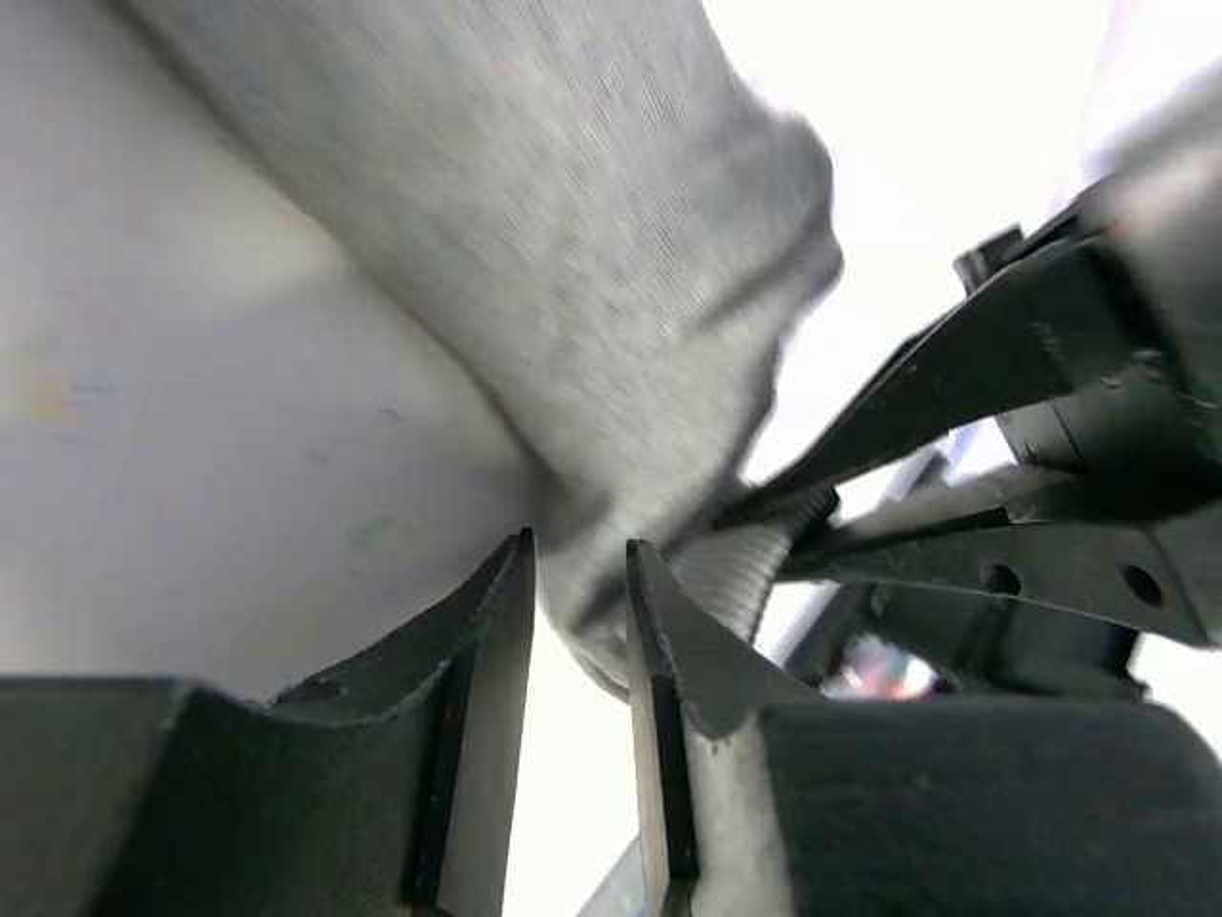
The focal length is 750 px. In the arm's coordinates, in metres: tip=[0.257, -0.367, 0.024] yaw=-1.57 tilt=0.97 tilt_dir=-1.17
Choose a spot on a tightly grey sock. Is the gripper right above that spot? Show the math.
Tightly grey sock: at (562, 182)
Where the gripper would land: (532, 529)
Error right in the picture ≈ 0.007 m
Error up in the picture ≈ 0.069 m
Picture right, in the arm's axes = (cos(yaw), sin(yaw)) = (cos(-1.57), sin(-1.57)) = (0.001, -1.000)
Picture up, in the arm's axes = (-sin(yaw), cos(yaw)) = (1.000, 0.001)
Move = error right × picture right + error up × picture up = 0.007 × (0.001, -1.000) + 0.069 × (1.000, 0.001) = (0.069, -0.007) m
Target = tip + move = (0.257, -0.367) + (0.069, -0.007) = (0.326, -0.374) m
Length of the move = √(0.069² + (-0.007)²) = 0.069 m
Lined up (within 0.02 m)? 0.069 ≥ 0.02, so no
